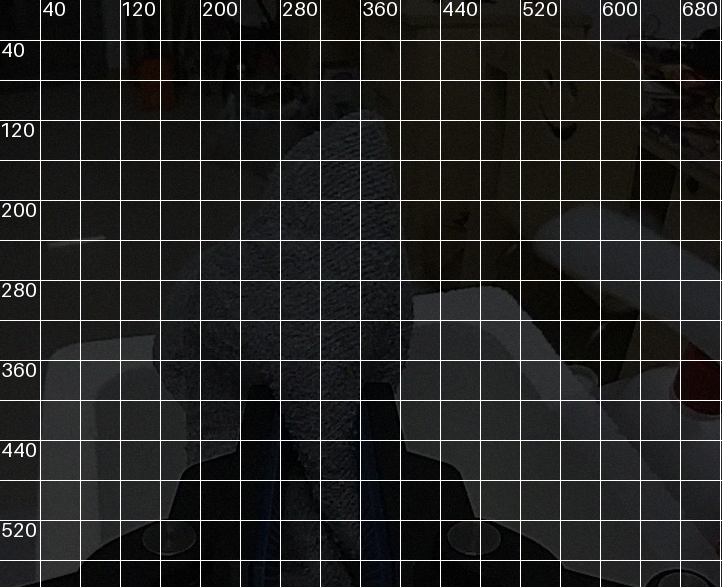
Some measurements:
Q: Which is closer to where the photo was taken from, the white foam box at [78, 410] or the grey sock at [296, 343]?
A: The grey sock
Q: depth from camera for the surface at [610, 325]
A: 1214 mm
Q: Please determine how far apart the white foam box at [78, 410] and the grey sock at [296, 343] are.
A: 127 mm
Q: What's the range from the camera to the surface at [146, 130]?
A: 2813 mm
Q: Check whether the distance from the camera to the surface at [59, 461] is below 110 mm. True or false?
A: False
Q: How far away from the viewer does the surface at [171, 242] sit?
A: 2059 mm
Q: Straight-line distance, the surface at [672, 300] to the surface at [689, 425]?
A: 132 mm
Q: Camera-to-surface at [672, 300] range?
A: 132 mm
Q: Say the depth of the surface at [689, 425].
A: 239 mm
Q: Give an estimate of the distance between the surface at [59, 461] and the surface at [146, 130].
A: 2855 mm
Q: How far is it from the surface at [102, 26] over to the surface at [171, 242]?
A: 1883 mm
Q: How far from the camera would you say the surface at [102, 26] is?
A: 3245 mm
